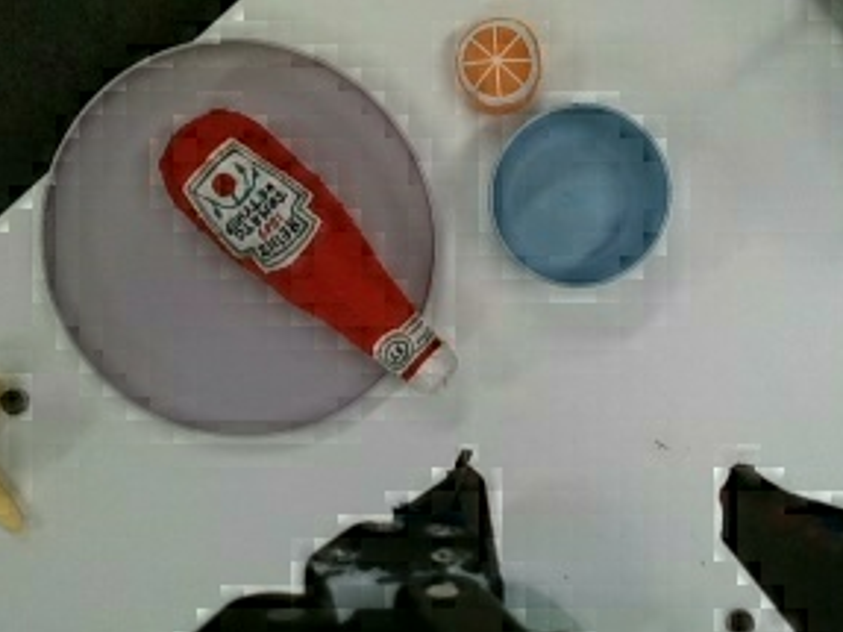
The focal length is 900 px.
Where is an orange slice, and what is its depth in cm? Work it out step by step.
Position in the image: (497, 66)
Edge pixels: (456, 66), (538, 66)
Apparent span = 538 - 456 = 82 px
Real span ≈ 5.2 cm
Distance = focal length × real span / apparent span = 900 × 5.2 / 82 = 57.1 cm
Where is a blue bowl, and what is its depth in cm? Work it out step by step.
Position in the image: (583, 192)
Edge pixels: (580, 104), (580, 283)
Apparent span = 283 - 104 = 179 px
Real span ≈ 11.1 cm
Distance = focal length × real span / apparent span = 900 × 11.1 / 179 = 55.8 cm
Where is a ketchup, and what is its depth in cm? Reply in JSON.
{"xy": [298, 248], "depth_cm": 53.1}
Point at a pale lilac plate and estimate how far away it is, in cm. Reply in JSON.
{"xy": [136, 336], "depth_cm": 58.4}
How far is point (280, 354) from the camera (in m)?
0.589
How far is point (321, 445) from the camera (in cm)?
59.6
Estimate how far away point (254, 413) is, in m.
0.589
